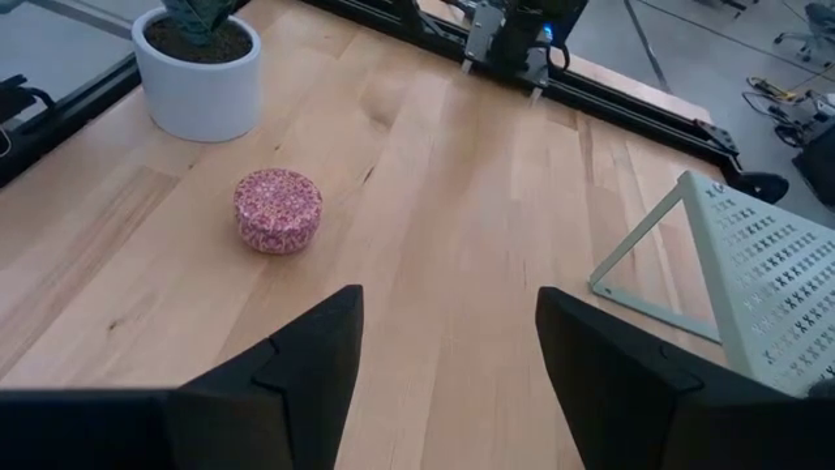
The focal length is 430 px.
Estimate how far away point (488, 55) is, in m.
0.584
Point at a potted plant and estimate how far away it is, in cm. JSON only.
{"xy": [198, 65], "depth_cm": 31.8}
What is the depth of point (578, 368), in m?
0.085
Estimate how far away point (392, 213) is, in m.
0.383
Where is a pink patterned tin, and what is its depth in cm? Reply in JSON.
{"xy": [279, 208], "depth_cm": 30.1}
